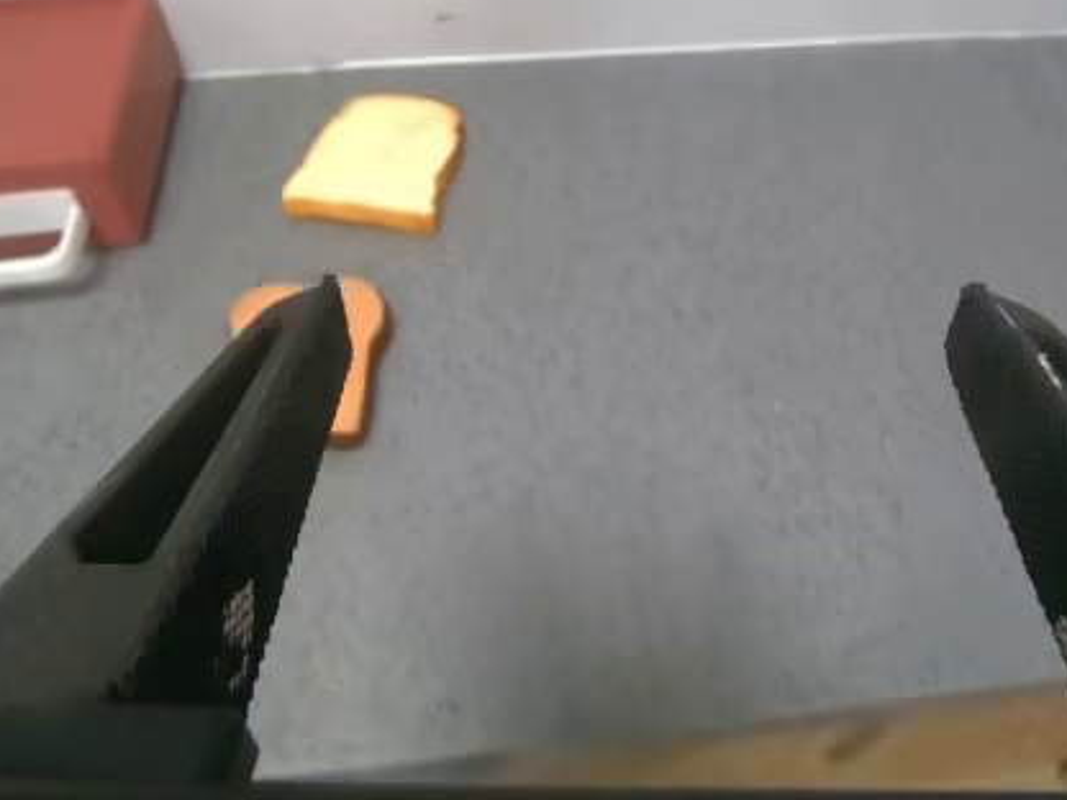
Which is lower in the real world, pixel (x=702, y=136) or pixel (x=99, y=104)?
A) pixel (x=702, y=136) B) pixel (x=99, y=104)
A)

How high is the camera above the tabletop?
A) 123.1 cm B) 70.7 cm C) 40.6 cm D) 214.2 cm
C)

